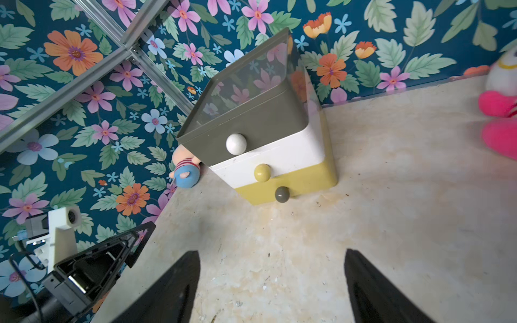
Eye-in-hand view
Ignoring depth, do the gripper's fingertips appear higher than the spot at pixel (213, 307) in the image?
Yes.
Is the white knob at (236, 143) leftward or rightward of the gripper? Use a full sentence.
In the photo, the white knob at (236, 143) is found to the left of the gripper.
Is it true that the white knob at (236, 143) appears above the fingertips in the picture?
Yes.
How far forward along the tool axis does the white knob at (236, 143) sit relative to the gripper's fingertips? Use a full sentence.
The axial distance from the jaws to the white knob at (236, 143) is 6.7in.
